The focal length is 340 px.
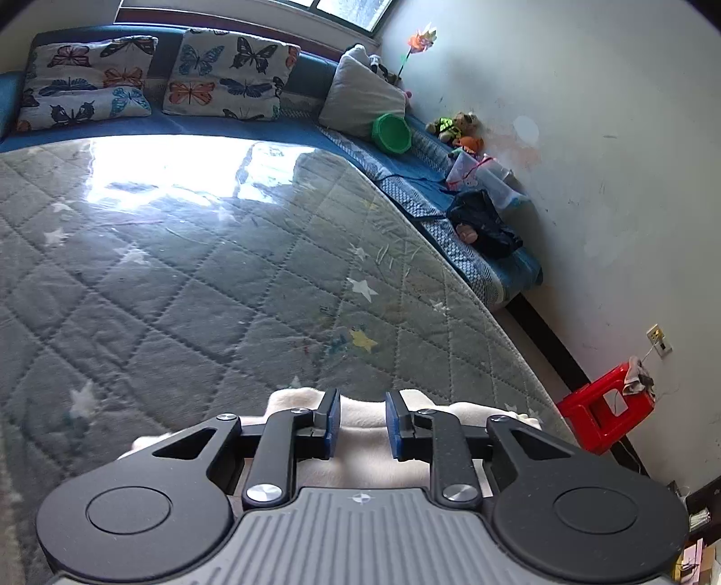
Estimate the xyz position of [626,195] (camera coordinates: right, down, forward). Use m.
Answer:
(1.413, -0.650, 1.301)

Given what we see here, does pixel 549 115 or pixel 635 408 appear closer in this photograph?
pixel 635 408

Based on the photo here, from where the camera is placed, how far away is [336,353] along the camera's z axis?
242 millimetres

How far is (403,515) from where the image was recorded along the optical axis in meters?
0.059

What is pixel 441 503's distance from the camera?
0.064 meters

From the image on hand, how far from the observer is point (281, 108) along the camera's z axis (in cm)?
155.4

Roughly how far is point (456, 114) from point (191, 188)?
2226mm

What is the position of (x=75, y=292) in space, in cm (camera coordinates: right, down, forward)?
(-19.2, -1.7, 16.3)

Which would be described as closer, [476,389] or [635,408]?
[476,389]

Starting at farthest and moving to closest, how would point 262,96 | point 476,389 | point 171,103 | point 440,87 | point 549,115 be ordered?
point 440,87, point 549,115, point 262,96, point 171,103, point 476,389

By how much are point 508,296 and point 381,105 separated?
1349 mm

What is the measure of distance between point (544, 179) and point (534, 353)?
3.416 feet

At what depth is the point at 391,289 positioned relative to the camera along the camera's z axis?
0.328 m

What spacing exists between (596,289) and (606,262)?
0.166m

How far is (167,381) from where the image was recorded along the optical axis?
0.547 ft

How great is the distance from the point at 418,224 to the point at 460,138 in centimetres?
94.2

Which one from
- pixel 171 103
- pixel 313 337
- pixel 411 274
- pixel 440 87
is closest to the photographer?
pixel 313 337

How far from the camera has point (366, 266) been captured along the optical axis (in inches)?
13.11

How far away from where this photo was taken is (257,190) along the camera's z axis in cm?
33.4

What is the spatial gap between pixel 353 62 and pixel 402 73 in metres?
0.807

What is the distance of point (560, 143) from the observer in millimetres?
1504

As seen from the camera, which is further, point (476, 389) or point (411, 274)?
point (411, 274)

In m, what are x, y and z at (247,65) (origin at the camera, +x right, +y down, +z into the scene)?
(-0.551, -1.199, 1.192)
